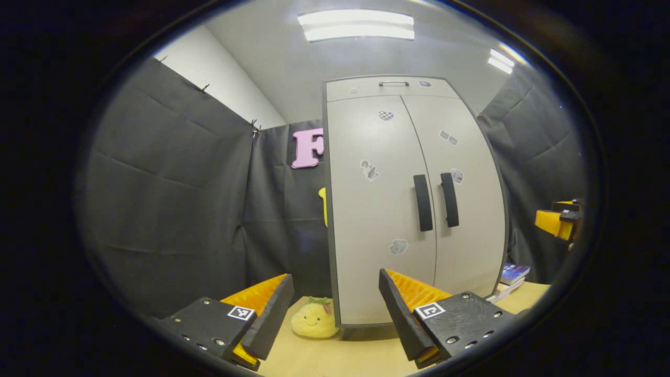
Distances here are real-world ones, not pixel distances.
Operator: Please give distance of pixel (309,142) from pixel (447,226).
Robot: 43.2 inches.
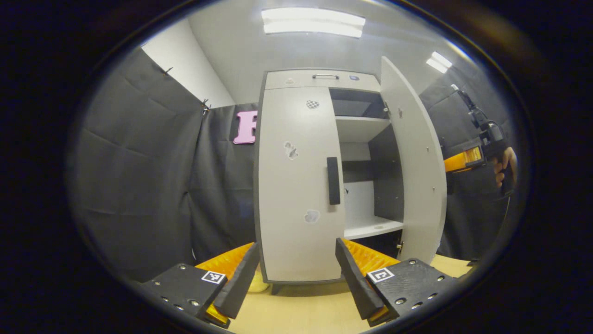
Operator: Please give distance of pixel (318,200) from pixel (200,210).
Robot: 36.2 inches.
